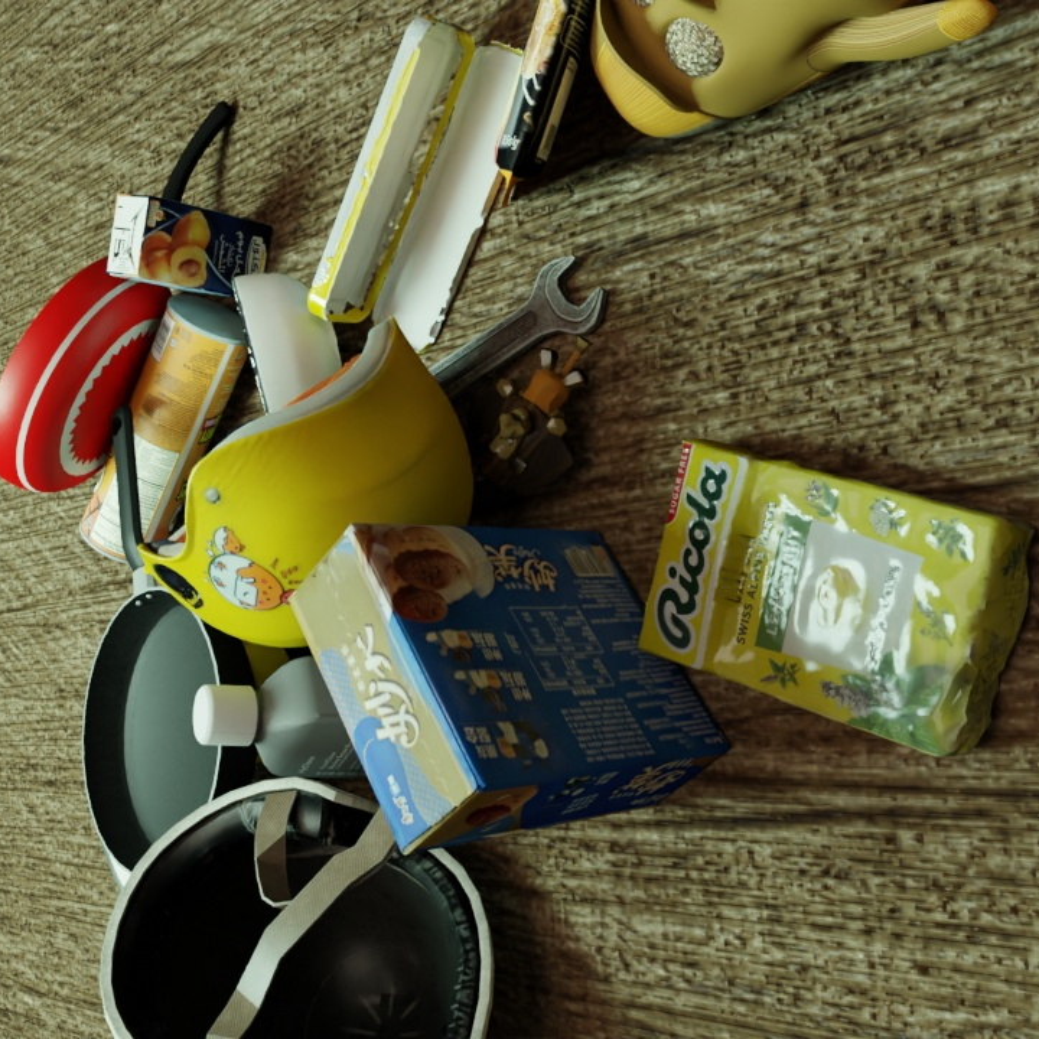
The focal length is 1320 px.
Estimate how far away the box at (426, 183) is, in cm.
87.4
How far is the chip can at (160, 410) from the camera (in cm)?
108.3
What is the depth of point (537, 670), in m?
0.680
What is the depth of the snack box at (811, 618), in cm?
66.6
